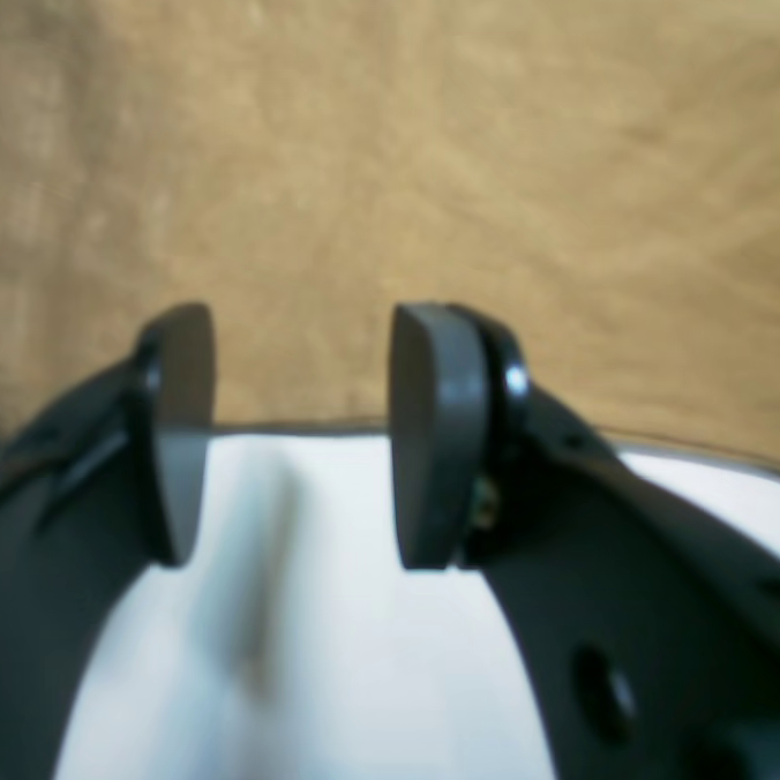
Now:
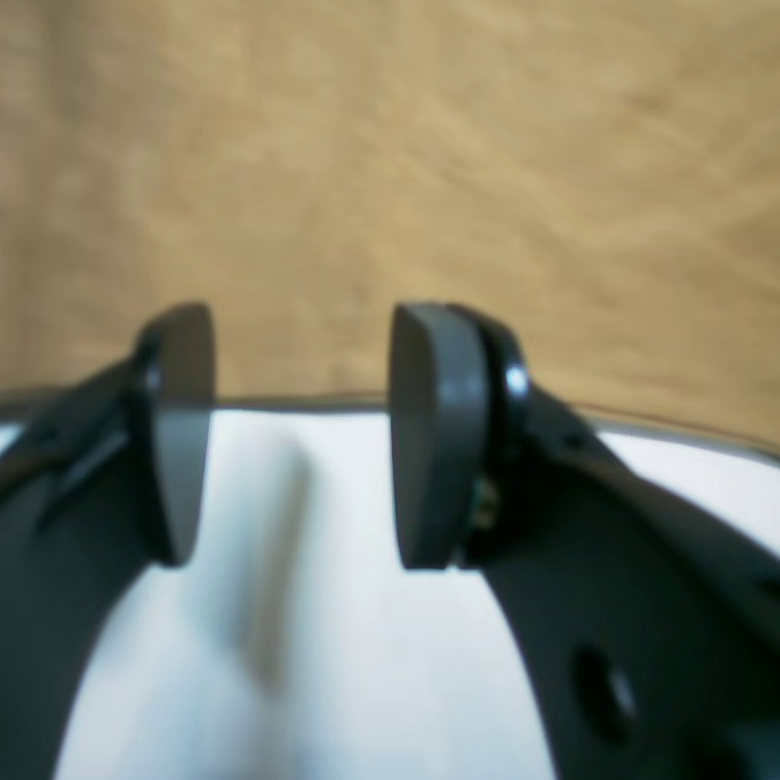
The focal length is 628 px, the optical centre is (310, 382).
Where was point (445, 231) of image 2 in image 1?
[450, 262]
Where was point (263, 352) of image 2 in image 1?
[280, 381]
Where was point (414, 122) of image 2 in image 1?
[419, 160]
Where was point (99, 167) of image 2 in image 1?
[123, 212]
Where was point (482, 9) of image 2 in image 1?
[482, 51]
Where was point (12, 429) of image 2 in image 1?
hidden
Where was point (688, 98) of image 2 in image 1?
[683, 128]
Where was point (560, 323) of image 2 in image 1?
[563, 347]
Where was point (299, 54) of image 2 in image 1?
[308, 100]
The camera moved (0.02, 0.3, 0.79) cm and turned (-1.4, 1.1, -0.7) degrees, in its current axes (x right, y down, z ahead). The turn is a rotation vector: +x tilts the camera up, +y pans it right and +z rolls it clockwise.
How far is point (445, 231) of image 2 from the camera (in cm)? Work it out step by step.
Match in image 1: (450, 262)
Lens distortion: small
Corrected for the turn = (450, 262) rotated by (1.4, -1.1, 0.7) degrees = (440, 248)
Parallax in y = 248 − 231 = 17 px
Pixels from centre = 248 − 382 = -134 px
Depth = (focal length × move down − pixels from centre × move ahead) ÷ parallax = (628 × 0.3 − (-134) × 0.79) ÷ 17 = (188.4 − (-105.86)) ÷ 17 = 294.26 ÷ 17 = 17.3 cm
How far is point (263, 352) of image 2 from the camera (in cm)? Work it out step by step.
Match in image 1: (280, 381)
Lens distortion: small
Corrected for the turn = (280, 381) rotated by (1.4, -1.1, 0.7) degrees = (268, 365)
Parallax in y = 365 − 352 = 13 px
Pixels from centre = 365 − 382 = -17 px
Depth = (focal length × move down − pixels from centre × move ahead) ÷ parallax = (628 × 0.3 − (-17) × 0.79) ÷ 13 = (188.4 − (-13.43)) ÷ 13 = 201.83 ÷ 13 = 15.5 cm
